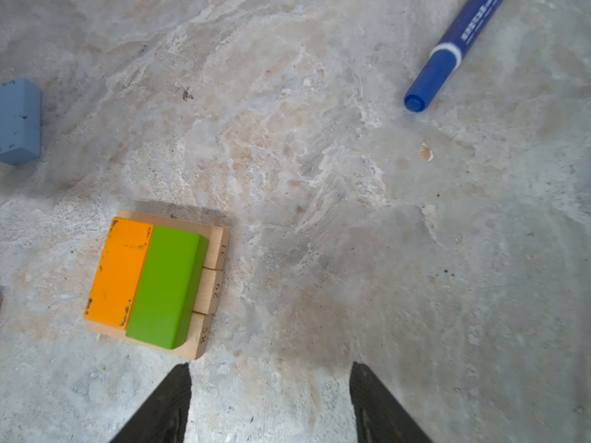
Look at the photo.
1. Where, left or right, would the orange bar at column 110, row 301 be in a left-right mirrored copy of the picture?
Right
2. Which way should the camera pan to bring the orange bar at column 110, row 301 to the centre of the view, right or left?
Left
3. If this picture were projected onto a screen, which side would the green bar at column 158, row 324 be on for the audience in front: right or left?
Left
